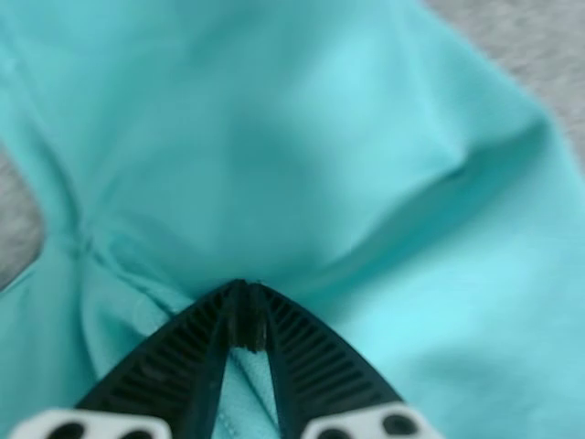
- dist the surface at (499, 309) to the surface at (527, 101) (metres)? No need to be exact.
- 0.07 metres.
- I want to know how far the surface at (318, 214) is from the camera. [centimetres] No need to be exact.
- 13 centimetres.
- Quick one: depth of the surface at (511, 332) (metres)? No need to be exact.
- 0.13 metres.
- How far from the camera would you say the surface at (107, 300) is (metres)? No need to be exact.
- 0.12 metres.
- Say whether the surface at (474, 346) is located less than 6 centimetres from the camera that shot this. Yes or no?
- No.
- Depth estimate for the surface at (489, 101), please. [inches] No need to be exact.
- 5 inches.
